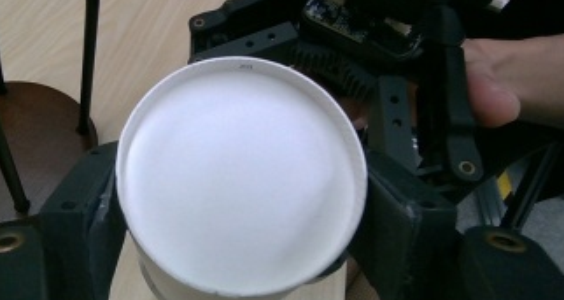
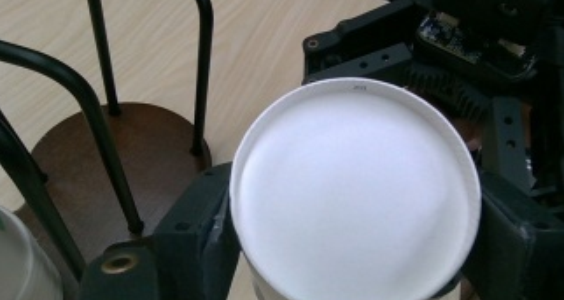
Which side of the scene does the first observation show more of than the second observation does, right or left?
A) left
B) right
B
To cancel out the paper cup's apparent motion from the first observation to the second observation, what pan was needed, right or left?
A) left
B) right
B
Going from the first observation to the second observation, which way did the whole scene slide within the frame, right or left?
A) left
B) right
B
